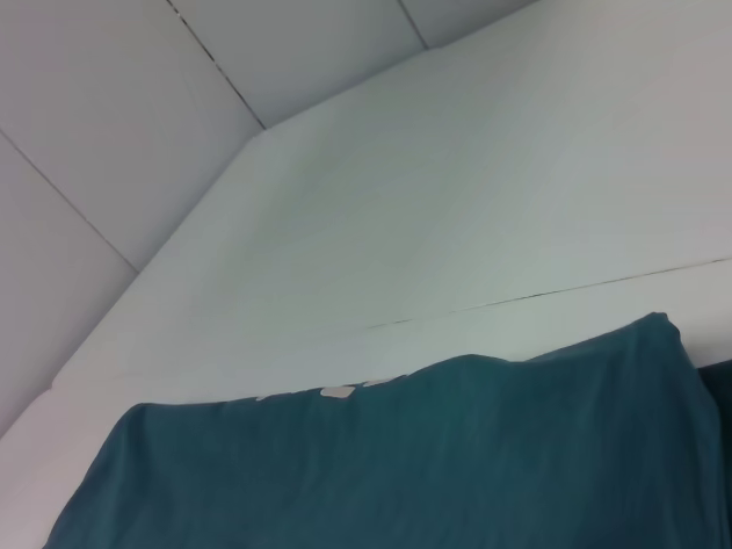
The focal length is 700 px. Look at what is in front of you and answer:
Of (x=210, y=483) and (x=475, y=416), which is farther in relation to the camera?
(x=210, y=483)

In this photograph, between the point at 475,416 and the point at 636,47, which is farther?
the point at 636,47

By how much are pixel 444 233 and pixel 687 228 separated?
21.4 cm

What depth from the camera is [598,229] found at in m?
0.48

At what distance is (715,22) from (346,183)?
0.41m

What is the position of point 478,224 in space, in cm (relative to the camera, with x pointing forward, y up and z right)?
(58.1, 4.1, 9.3)

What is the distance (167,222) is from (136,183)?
0.250ft

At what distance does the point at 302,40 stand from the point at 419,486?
88.9 cm

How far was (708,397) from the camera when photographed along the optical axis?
1.066ft

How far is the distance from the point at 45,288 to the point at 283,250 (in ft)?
1.28

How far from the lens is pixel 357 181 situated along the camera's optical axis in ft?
2.68

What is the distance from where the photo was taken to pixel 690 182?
46.2 centimetres

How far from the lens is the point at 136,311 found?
3.073 feet

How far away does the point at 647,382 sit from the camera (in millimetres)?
350

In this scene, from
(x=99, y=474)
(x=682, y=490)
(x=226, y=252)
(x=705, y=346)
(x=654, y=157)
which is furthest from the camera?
(x=226, y=252)

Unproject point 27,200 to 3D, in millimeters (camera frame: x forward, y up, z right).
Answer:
(967, 101, -459)

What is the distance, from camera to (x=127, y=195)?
1082mm

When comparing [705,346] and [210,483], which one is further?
[210,483]

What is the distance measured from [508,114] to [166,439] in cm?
44.9

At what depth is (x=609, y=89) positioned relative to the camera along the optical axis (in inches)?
24.52

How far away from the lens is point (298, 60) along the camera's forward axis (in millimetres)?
1154

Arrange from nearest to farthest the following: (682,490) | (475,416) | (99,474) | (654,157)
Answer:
(682,490), (475,416), (654,157), (99,474)

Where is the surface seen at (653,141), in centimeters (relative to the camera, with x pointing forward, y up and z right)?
(52.3, 9.9, 21.3)
